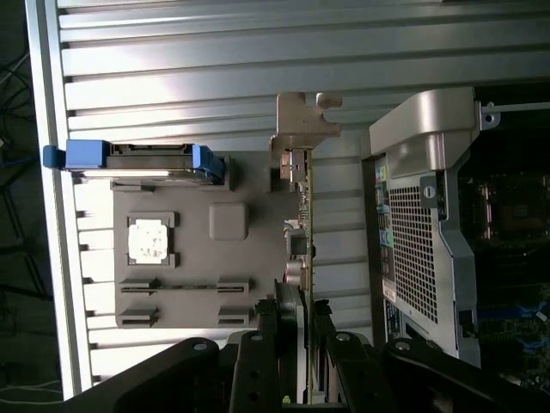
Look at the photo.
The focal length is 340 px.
estimated depth of point 333,141:
15.9 in.
point 169,47 depth (from camera):
15.7 in.
point 205,260 to point 169,47 straight line:
10.1 in.
lens-to-point 488,56 distance:
15.8 in.
point 369,160–point 345,156 distance:
1.2 in.
